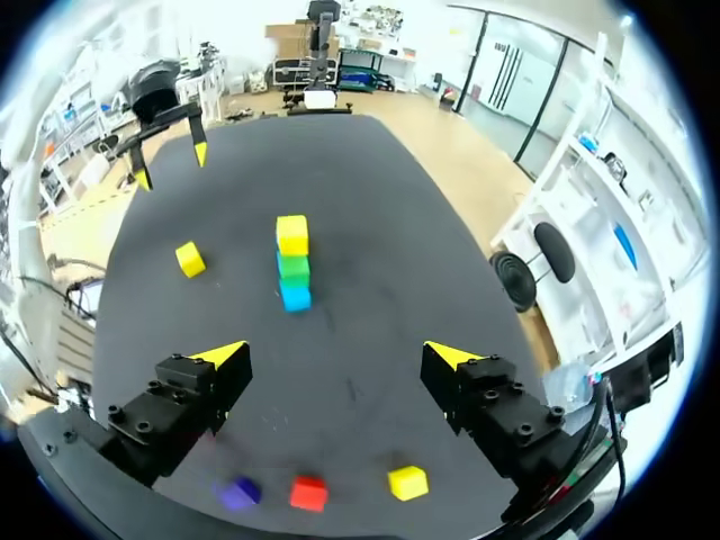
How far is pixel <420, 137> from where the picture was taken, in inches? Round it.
about 93 in
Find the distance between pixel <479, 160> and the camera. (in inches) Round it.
about 92 in
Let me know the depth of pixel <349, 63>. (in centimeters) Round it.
about 290 cm
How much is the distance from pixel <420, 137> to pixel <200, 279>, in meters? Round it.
about 2.76 m
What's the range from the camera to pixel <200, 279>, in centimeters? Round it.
about 29 cm
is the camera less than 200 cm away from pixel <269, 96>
no
